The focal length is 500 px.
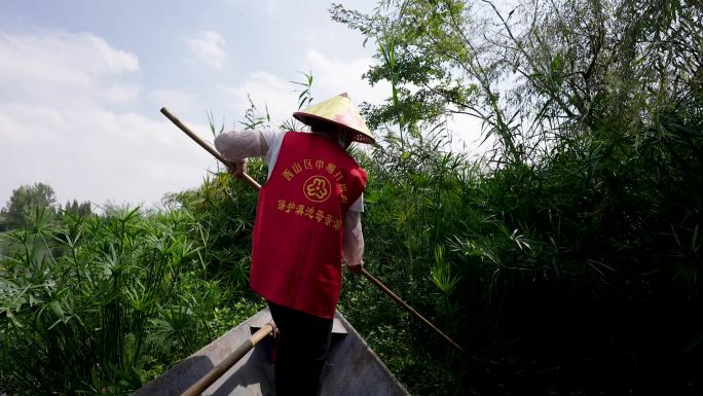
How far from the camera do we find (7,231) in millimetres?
2793

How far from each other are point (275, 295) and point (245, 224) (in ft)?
8.71

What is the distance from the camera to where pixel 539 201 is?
3037mm

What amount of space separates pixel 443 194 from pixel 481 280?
0.97 m

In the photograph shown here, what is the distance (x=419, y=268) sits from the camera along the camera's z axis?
374 cm

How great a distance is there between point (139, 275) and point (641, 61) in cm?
318

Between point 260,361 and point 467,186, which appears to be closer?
point 260,361

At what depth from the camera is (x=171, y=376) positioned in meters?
2.25

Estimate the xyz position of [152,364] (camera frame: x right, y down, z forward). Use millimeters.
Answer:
(-1348, 1129, 3410)

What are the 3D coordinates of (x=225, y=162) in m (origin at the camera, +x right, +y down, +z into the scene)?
(-0.58, -0.17, 2.33)

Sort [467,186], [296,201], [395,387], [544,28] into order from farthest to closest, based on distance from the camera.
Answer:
1. [544,28]
2. [467,186]
3. [395,387]
4. [296,201]

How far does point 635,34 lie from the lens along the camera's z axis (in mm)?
2811

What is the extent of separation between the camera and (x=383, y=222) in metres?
4.39

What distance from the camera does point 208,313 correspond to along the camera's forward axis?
3.62m

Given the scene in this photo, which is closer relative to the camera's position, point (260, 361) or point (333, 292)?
point (333, 292)

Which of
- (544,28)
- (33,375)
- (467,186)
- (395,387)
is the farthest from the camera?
(544,28)

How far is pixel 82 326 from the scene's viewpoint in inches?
110

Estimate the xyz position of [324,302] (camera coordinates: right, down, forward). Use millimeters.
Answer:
(-113, 436, 2090)

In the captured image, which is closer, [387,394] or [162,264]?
[387,394]

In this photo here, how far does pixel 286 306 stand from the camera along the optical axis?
2043mm

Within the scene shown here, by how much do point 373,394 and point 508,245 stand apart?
1097 millimetres

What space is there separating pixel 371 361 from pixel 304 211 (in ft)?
3.41

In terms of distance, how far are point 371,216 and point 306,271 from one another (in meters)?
2.50
